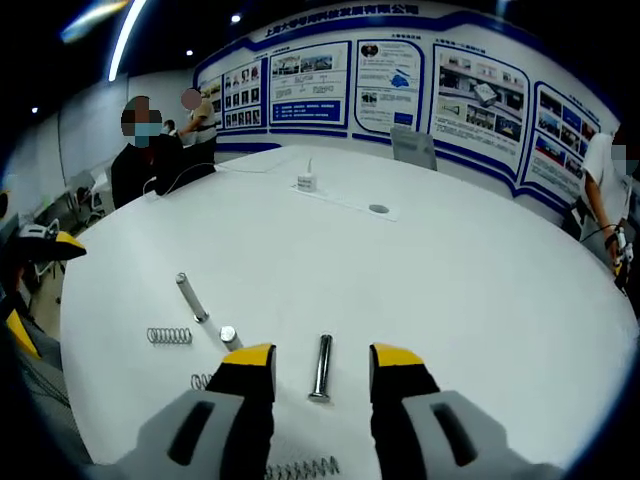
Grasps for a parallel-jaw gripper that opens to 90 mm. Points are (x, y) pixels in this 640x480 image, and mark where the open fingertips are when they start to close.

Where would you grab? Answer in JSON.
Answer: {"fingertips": [[292, 374], [352, 375]]}

